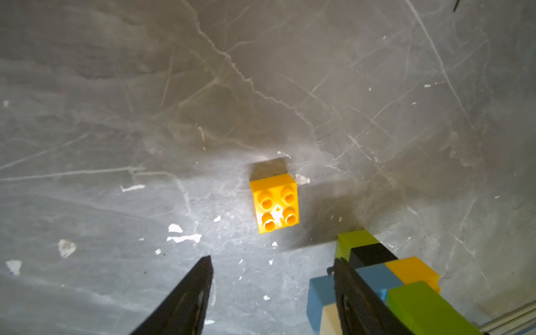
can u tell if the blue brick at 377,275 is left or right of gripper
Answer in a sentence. The blue brick at 377,275 is positioned to the gripper's right.
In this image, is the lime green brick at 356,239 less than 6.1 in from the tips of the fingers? Yes.
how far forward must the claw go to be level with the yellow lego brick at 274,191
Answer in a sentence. The forward distance from the fingertips along the gripper's axis to the yellow lego brick at 274,191 is 4.4 cm.
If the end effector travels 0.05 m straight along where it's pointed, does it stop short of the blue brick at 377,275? No.
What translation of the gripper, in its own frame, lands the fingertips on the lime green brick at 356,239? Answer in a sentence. The gripper should go 8.1 cm right, 4.8 cm down and 6.3 cm forward.
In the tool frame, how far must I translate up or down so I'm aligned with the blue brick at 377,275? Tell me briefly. Go 4.1 cm down.
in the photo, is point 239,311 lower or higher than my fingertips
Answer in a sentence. In the photo, point 239,311 appears lower than the fingertips.
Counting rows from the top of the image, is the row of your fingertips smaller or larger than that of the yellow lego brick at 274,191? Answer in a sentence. The row number is larger for the fingertips.
